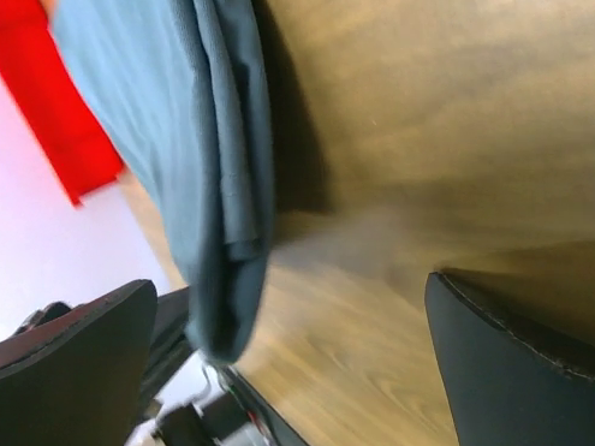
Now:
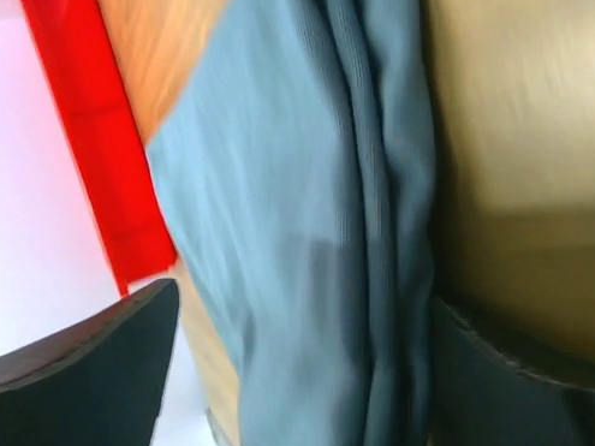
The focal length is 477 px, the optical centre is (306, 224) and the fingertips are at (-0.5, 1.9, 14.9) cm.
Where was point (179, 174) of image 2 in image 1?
[82, 44]
